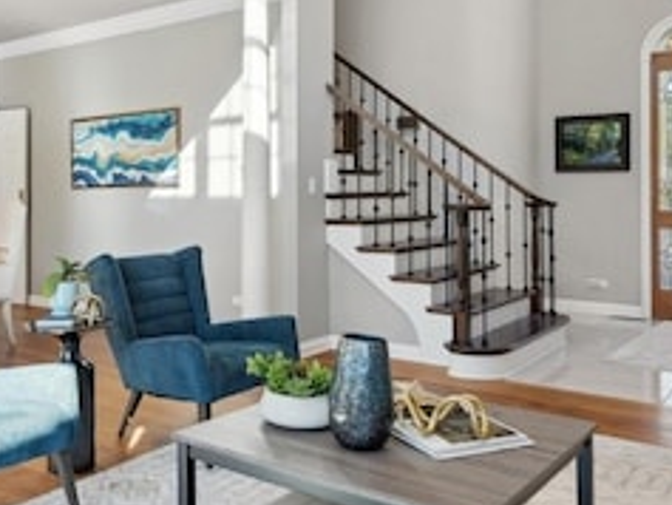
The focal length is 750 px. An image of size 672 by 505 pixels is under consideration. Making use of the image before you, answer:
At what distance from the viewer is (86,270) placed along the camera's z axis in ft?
10.7

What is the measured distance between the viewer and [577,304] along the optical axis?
7.32 metres

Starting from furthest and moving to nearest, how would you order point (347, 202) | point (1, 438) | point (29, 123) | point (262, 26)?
point (29, 123) → point (347, 202) → point (262, 26) → point (1, 438)

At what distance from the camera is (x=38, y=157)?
7.20 metres

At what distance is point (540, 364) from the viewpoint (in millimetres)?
5310

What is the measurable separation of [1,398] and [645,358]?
4.36 meters

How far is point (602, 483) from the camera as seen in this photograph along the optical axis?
129 inches

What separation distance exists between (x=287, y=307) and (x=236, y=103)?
70.7 inches

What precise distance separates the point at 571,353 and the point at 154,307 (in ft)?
10.7

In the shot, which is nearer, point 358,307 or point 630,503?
point 630,503

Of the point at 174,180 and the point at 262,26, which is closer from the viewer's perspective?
the point at 262,26

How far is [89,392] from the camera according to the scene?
10.2 ft

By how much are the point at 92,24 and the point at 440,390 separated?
4.55 m

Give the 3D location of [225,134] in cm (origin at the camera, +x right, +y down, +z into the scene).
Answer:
(-95, -98, 607)

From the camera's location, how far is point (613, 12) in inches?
276

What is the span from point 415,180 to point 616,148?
1843 mm

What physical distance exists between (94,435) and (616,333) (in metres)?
4.48

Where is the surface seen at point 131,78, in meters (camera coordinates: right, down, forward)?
(-1.87, -1.58, 6.49)

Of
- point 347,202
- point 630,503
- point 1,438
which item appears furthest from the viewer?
point 347,202

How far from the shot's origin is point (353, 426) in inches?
85.6

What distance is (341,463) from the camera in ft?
6.84

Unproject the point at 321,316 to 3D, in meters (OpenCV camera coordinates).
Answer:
(-0.16, 0.44, 5.57)
